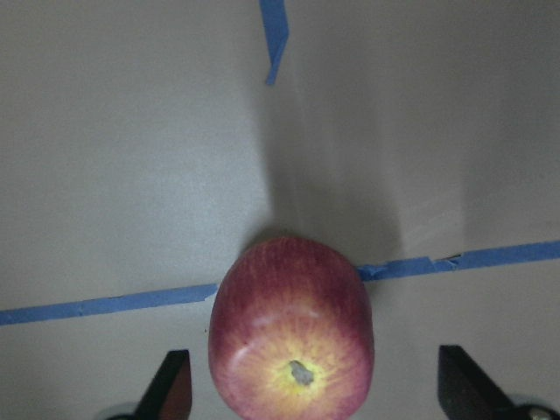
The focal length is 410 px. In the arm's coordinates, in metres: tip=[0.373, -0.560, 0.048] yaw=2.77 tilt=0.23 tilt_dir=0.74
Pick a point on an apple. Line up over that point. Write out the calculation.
Apple: pixel (290, 334)
Spot straight below the gripper: (311, 356)
Error right in the image ≈ -0.007 m
Error up in the image ≈ 0.015 m
Image right, in the arm's axes = (cos(yaw), sin(yaw)) = (cos(2.77), sin(2.77)) = (-0.932, 0.363)
Image up, in the arm's axes = (-sin(yaw), cos(yaw)) = (-0.363, -0.932)
Move = error right × image right + error up × image up = -0.007 × (-0.932, 0.363) + 0.015 × (-0.363, -0.932) = (0.001, -0.017) m
Goal = tip + move = (0.373, -0.560) + (0.001, -0.017) = (0.374, -0.577) m
Distance to move = √(0.001² + (-0.017)²) = 0.017 m
Lined up before moving (within 0.02 m)? 0.017 < 0.02, so yes
